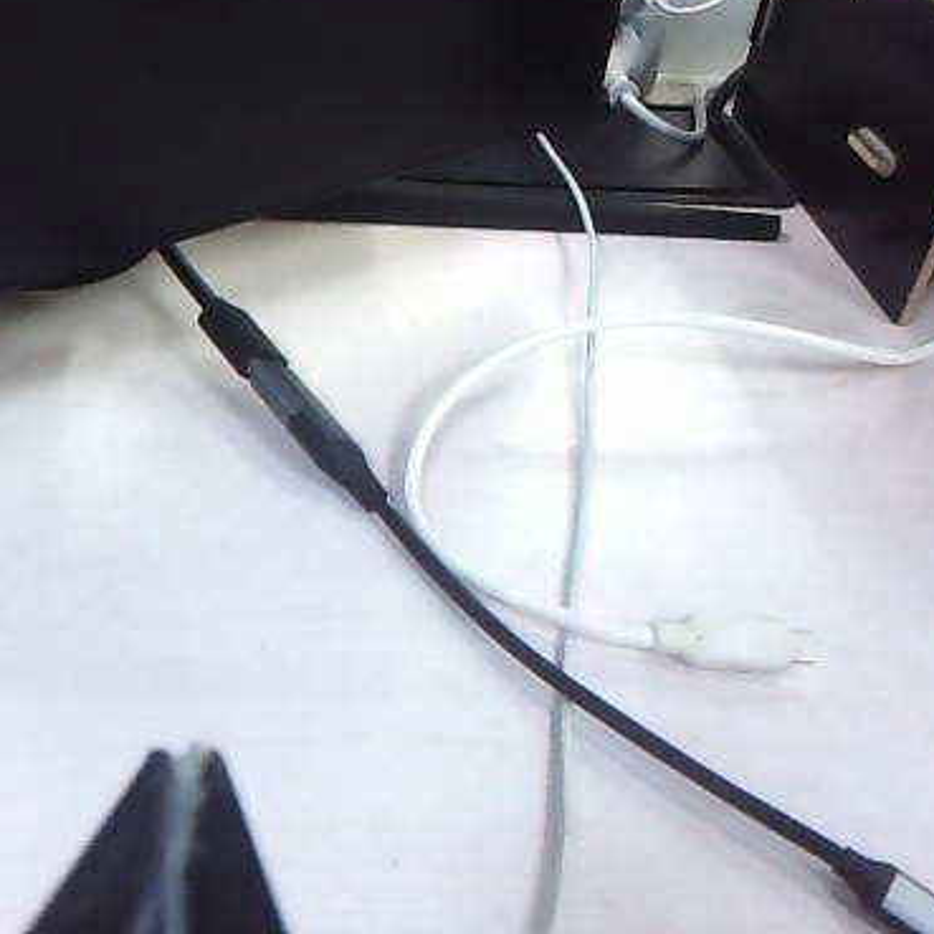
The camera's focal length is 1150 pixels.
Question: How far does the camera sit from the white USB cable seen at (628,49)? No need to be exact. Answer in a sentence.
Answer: It's about 538 mm away.

